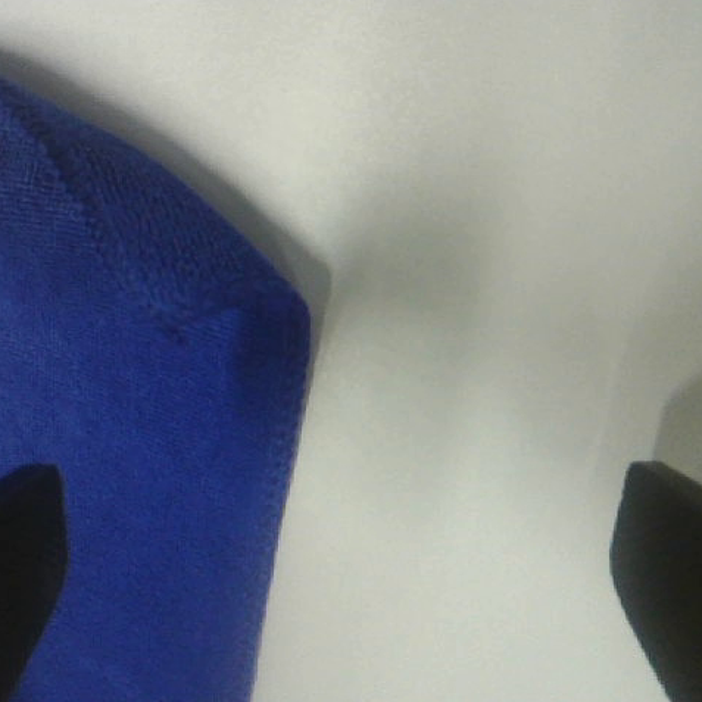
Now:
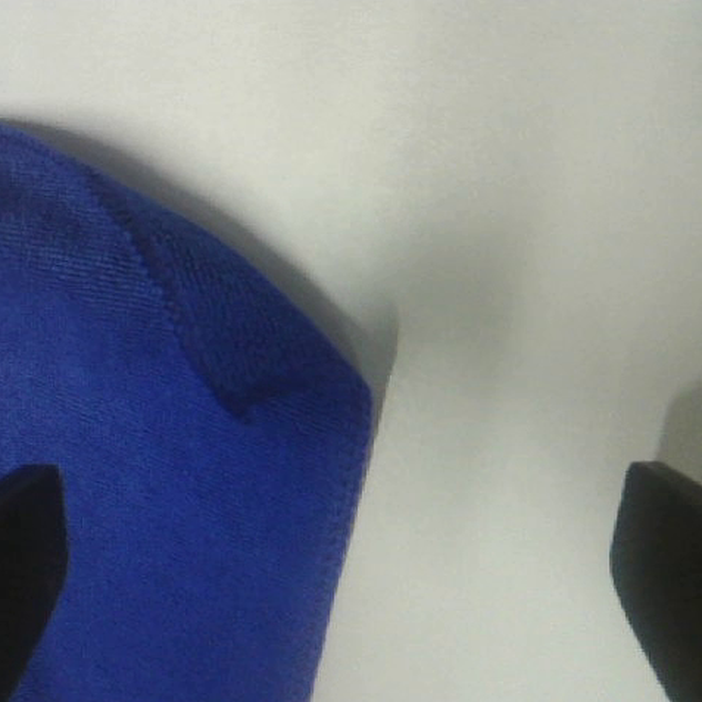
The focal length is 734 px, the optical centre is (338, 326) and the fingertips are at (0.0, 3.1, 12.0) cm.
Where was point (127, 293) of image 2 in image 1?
[51, 216]
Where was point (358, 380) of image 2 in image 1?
[294, 296]
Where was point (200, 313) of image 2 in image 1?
[124, 228]
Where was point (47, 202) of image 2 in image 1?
out of view
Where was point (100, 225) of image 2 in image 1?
[20, 145]
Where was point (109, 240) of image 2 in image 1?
[30, 160]
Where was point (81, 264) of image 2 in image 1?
[1, 185]
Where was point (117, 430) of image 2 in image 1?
[52, 364]
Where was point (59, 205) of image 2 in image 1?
out of view
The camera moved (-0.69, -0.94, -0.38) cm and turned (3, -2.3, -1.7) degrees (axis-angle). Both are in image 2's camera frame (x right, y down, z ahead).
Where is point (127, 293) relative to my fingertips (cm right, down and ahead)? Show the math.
In image 1: (51, 216)
Lens distortion: small
Corrected for the turn = (51, 216) rotated by (-3, 2.3, 1.7) degrees = (89, 248)
Parallax in y = 248 − 293 = -45 px
Pixels from centre = 248 − 326 = -78 px
Depth = (focal length × move down − pixels from centre × move ahead) ÷ parallax = (734 × (-0.94) − (-78) × (-0.38)) ÷ (-45) = (-689.96 − 29.64) ÷ (-45) = -719.6 ÷ (-45) = 16.0 cm
Right of the camera = (x − centre x) × depth ÷ focal length = (127 − 338) × 16.0 ÷ 734 = -4.6 cm
Down from the camera = (y − centre y) × depth ÷ focal length = (293 − 326) × 16.0 ÷ 734 = -0.7 cm
Offset = (right, down, depth) − fingertips = (-4.6, -0.7, 16.0) − (0.0, 3.1, 12.0) = (-4.6, -3.8, 4.0) cm
Would closing now pinch that exact spot? no
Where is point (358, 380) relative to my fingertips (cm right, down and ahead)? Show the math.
In image 1: (294, 296)
Lens distortion: small
Corrected for the turn = (294, 296) rotated by (-3, 2.3, 1.7) degrees = (324, 334)
Parallax in y = 334 − 380 = -46 px
Pixels from centre = 334 − 326 = 8 px
Depth = (focal length × move down − pixels from centre × move ahead) ÷ parallax = (734 × (-0.94) − 8 × (-0.38)) ÷ (-46) = (-689.96 − (-3.04)) ÷ (-46) = -686.92 ÷ (-46) = 14.9 cm
Right of the camera = (x − centre x) × depth ÷ focal length = (358 − 338) × 14.9 ÷ 734 = 0.4 cm
Down from the camera = (y − centre y) × depth ÷ focal length = (380 − 326) × 14.9 ÷ 734 = 1.1 cm
Offset = (right, down, depth) − fingertips = (0.4, 1.1, 14.9) − (0.0, 3.1, 12.0) = (0.4, -2.0, 2.9) cm
Would closing now pinch that exact spot? no
